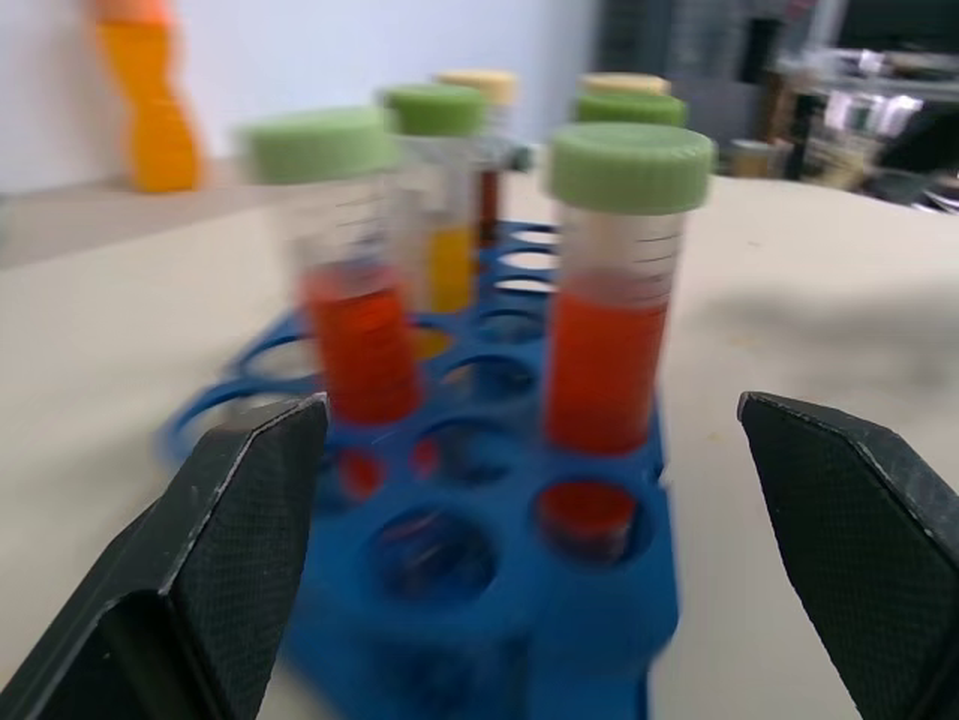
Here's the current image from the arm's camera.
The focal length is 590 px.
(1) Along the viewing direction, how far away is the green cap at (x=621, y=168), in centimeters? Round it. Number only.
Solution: 11
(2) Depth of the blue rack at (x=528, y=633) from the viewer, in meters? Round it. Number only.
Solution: 0.11
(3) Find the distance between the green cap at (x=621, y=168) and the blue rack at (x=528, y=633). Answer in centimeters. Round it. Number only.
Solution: 9
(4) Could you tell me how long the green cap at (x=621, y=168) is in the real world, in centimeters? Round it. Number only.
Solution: 3
